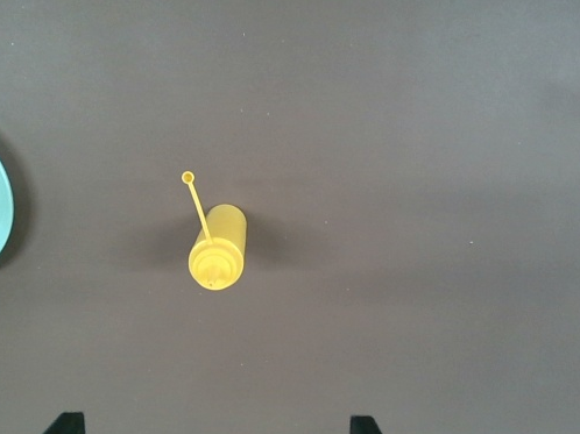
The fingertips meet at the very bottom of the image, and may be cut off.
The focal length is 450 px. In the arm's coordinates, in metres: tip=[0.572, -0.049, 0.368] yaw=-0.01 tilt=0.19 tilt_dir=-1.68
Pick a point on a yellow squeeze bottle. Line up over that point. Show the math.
Yellow squeeze bottle: at (216, 258)
Going straight down, the gripper lands at: (240, 248)
Gap right in the picture ≈ -0.019 m
Gap up in the picture ≈ -0.002 m
Picture right, in the arm's axes = (cos(yaw), sin(yaw)) = (cos(-0.01), sin(-0.01)) = (1.000, -0.010)
Picture up, in the arm's axes = (-sin(yaw), cos(yaw)) = (0.010, 1.000)
Move = gap right × picture right + gap up × picture up = -0.019 × (1.000, -0.010) + (-0.002) × (0.010, 1.000) = (-0.019, -0.002) m
Goal = tip + move = (0.572, -0.049) + (-0.019, -0.002) = (0.553, -0.051) m
Length of the move = √((-0.019)² + (-0.002)²) = 0.019 m
Lined up before the move (within 0.02 m)? 0.019 < 0.02, so yes
